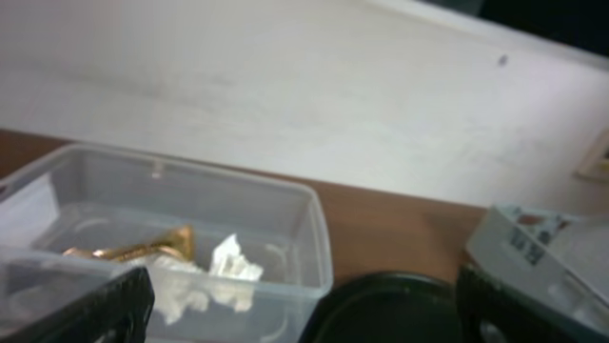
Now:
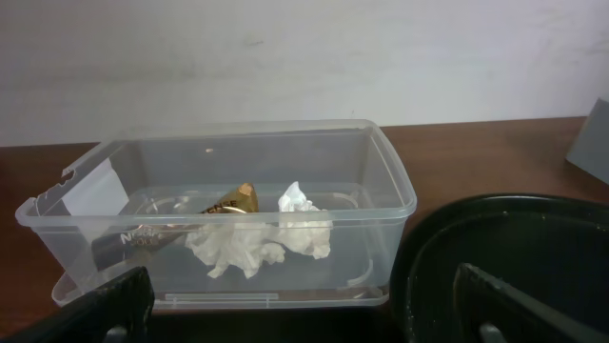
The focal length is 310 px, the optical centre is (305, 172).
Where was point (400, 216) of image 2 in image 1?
[314, 296]
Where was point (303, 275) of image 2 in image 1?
[221, 328]
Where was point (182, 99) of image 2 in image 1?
[139, 113]
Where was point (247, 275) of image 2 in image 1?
[168, 321]
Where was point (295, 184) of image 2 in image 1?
[232, 237]
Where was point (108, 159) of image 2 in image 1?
[48, 172]
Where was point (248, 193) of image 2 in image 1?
[186, 236]
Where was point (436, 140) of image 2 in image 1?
[367, 206]
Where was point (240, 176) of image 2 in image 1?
[179, 209]
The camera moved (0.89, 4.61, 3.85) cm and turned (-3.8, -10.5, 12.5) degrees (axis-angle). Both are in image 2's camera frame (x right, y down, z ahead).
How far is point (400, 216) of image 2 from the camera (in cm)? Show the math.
In image 1: (314, 296)
Lens distortion: small
Without the rotation = (314, 296) rotated by (3.8, 10.5, -12.5) degrees = (395, 265)
Disparity in y = 265 - 216 = 49 px
Pixels from centre = 265 - 172 = 93 px
Depth = (focal length * move down - pixels from centre * move ahead) / disparity = (310 * 4.61 - 93 * 3.85) / 49 = (1429.1 - 358.05) / 49 = 1071.05 / 49 = 21.9 cm
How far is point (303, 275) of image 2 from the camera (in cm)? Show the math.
In image 1: (221, 328)
Lens distortion: small
Without the rotation = (221, 328) rotated by (3.8, 10.5, -12.5) degrees = (312, 308)
Disparity in y = 308 - 275 = 33 px
Pixels from centre = 308 - 172 = 136 px
Depth = (focal length * move down - pixels from centre * move ahead) / disparity = (310 * 4.61 - 136 * 3.85) / 33 = (1429.1 - 523.6) / 33 = 905.5 / 33 = 27.4 cm
